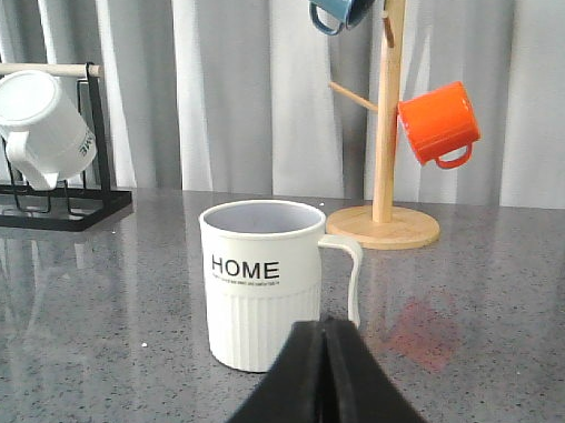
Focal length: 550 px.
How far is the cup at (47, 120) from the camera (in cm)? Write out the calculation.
True size ≈ 8.1 cm
Opposite edges: (6, 148), (72, 105)
Size in the image = √((72 - 6)² + (148 - 105)²) = 79 px
Depth = focal length × true size / size in the image = 550 × 8.1 / 79 = 56.4 cm
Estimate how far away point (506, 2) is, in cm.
67.7
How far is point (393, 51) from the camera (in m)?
0.567
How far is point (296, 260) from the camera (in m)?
0.336
